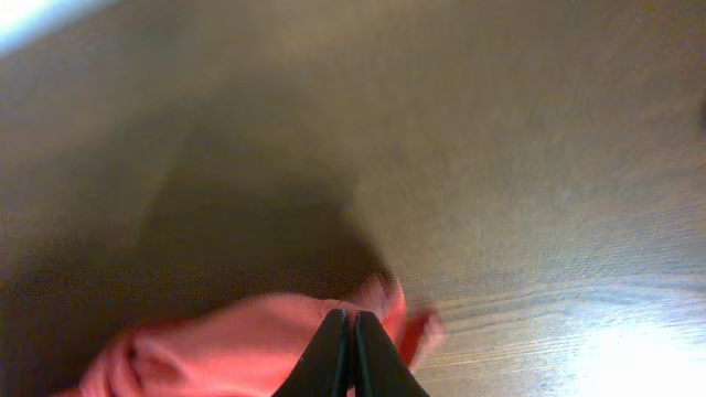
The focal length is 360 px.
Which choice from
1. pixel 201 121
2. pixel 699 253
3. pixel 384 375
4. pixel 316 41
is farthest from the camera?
pixel 201 121

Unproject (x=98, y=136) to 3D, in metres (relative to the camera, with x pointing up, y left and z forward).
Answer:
(0.075, 0.306, 0.433)

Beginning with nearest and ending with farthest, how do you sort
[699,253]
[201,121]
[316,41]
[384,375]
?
[384,375]
[699,253]
[316,41]
[201,121]

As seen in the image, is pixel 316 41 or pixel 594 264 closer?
pixel 594 264

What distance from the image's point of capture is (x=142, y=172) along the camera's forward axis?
414 millimetres

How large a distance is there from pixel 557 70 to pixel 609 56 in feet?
0.132

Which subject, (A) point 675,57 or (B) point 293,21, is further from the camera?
(B) point 293,21

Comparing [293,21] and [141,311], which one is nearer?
[293,21]

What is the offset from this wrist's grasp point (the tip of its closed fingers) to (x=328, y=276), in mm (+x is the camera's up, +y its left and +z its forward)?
(-43, 21, 257)

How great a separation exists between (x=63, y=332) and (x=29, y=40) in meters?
0.381

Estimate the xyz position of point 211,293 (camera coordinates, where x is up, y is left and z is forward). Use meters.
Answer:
(-0.104, 0.149, 0.384)

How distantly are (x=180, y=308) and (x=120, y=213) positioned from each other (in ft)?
0.445

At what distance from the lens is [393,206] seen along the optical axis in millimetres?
339

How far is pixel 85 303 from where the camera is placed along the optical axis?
1.401ft

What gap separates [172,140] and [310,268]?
217 millimetres

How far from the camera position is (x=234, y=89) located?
388 millimetres

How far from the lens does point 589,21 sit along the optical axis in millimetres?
303

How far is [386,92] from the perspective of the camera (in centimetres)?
34.5

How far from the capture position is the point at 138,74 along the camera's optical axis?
0.421 m

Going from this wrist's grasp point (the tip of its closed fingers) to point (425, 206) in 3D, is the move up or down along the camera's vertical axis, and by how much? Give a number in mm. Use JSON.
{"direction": "up", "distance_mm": 26}

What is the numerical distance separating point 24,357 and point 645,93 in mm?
729

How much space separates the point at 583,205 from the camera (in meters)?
0.298

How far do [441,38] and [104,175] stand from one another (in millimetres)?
413

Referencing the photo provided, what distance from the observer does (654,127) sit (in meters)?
0.287

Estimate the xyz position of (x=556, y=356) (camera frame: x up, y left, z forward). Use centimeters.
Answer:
(-13.4, -17.4, 29.8)

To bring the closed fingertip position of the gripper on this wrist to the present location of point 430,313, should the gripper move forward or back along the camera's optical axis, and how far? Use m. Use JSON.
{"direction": "forward", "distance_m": 0.230}

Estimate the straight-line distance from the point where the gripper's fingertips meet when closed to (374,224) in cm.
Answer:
24.9
